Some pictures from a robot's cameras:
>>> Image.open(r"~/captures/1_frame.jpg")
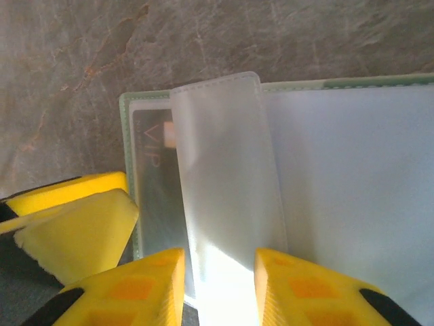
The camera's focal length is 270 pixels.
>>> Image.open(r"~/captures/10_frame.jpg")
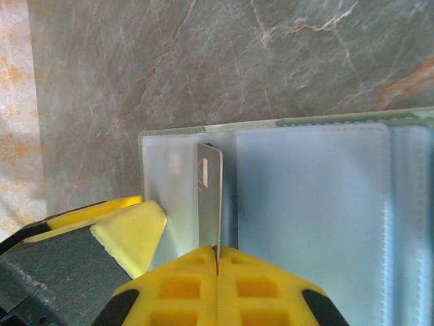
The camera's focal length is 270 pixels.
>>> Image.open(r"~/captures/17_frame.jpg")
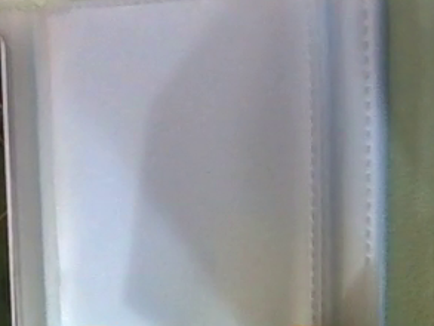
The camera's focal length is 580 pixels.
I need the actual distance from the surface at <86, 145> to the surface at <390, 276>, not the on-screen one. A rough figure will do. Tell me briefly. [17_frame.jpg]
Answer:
Estimated: 58 mm.
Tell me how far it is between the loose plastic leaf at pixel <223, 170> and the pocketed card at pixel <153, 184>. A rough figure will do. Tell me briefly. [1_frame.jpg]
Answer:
Roughly 52 mm in a straight line.
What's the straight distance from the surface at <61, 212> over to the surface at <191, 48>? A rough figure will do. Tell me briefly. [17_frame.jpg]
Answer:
Roughly 43 mm.
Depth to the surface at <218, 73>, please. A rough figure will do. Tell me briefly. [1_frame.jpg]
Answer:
Approximately 105 mm.
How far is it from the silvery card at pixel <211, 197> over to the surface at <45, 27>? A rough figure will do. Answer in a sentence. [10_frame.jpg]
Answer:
That's roughly 396 mm.
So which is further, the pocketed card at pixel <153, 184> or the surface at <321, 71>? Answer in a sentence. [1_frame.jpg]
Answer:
That's the pocketed card at pixel <153, 184>.
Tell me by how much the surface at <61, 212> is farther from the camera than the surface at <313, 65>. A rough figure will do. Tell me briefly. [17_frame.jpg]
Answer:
29 mm more distance.
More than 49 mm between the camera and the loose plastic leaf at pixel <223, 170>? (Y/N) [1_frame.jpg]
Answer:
Y
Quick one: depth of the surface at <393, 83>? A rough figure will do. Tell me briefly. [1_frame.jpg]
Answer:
Maybe 69 mm.
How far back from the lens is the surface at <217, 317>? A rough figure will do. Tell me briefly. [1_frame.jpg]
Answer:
Maybe 104 mm.
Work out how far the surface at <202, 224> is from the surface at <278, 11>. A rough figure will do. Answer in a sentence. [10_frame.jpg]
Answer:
I'd say 94 mm.
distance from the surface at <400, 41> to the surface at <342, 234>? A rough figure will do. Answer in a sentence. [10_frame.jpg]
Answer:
I'd say 56 mm.
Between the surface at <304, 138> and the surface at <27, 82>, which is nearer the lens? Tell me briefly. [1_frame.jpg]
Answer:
Looks like the surface at <304, 138>.
